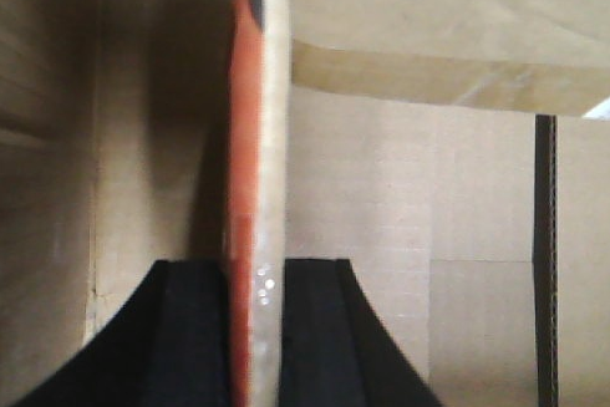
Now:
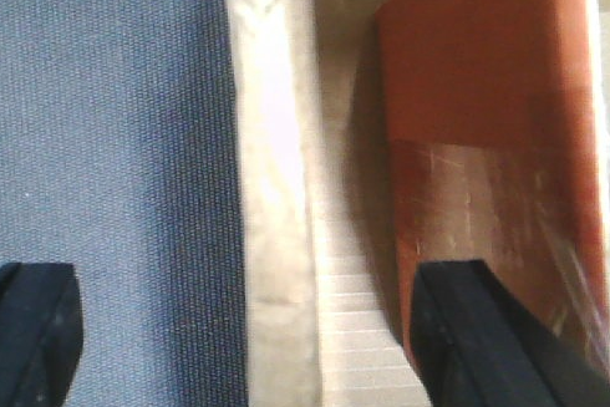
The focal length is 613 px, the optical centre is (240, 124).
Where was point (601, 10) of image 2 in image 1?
[406, 97]
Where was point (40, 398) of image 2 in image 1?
on the gripper
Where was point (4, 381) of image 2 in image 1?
on the gripper
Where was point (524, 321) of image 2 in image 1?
on the gripper
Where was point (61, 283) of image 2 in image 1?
on the gripper
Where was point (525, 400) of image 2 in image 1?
on the gripper
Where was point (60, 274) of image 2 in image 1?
on the gripper
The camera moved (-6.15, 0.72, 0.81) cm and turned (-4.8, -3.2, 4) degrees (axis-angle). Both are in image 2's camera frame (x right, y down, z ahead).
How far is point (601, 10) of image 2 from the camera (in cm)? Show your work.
Same point in image 1: (406, 97)
Lens distortion: small
With the camera's turn undone = (406, 97) rotated by (4.8, 3.2, -4) degrees = (441, 31)
Shift in x = 441 − 601 = -160 px
Pixels from centre = 441 − 240 = 201 px
Depth = (focal length × move right − pixels from centre × move ahead) ÷ shift = (613 × (-6.15) − 201 × 0.81) ÷ (-160) = (-3769.95 − 162.81) ÷ (-160) = -3932.76 ÷ (-160) = 24.6 cm
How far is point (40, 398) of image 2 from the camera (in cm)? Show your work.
Same point in image 1: it moves with the camera, so can't triangulate
Depth by eye ≈ 8.5 cm
